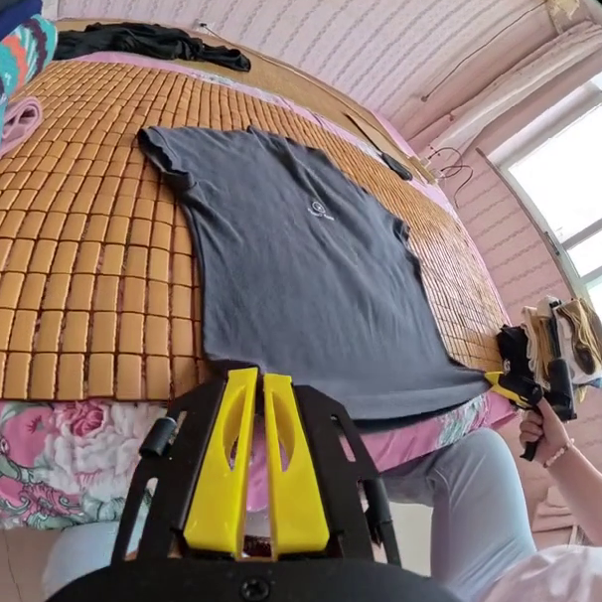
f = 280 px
Compared with pixel (447, 486), is pixel (181, 493) closer to the camera? Yes.
Please report the distance between the lens and pixel (330, 493). Roughly is fine. Reply in plain English. Looks like 62 millimetres.
Find the real distance, not the image one, between pixel (330, 493) and pixel (181, 493). Roughly is fine. Reply in plain English. The distance is about 40 millimetres.
depth check: pixel (170, 393) beyond pixel (314, 196)? No.
